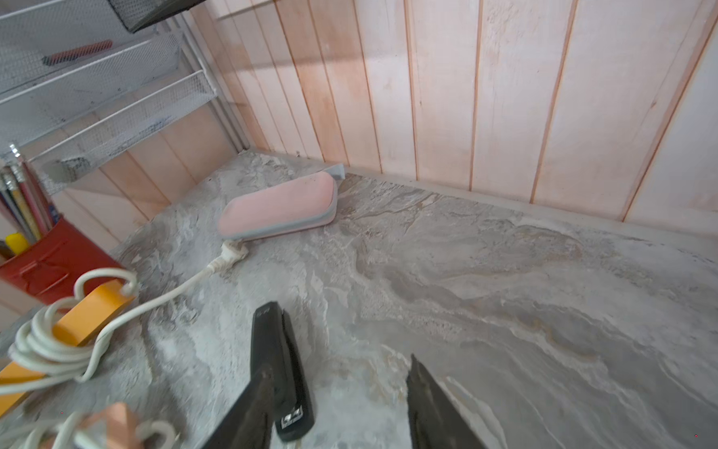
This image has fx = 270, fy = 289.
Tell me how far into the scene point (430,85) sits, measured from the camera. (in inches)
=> 12.8 inches
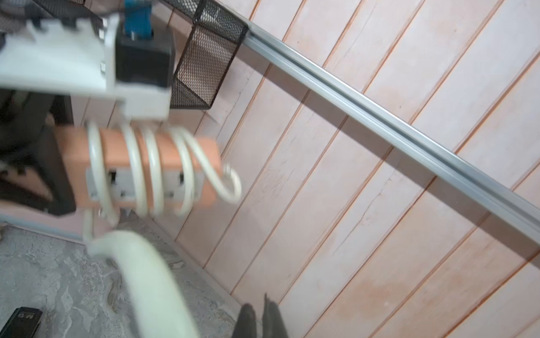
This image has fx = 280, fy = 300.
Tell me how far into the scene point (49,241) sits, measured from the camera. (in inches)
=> 15.7 inches
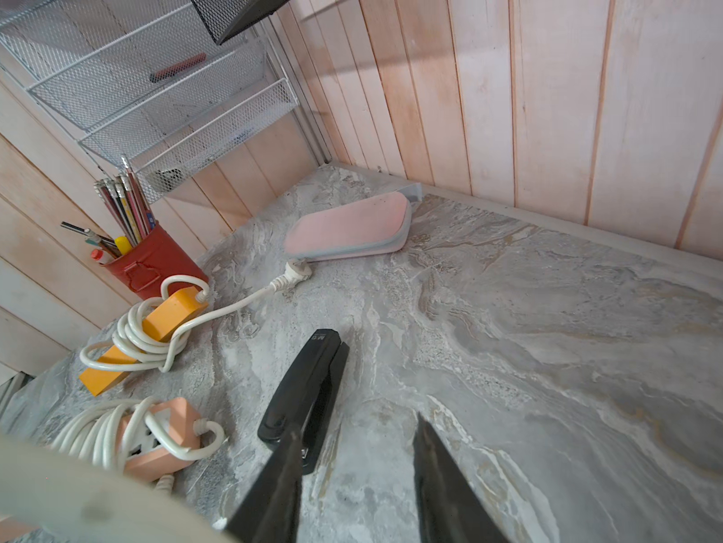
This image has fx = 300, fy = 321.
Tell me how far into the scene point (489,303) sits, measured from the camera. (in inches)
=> 10.4 inches
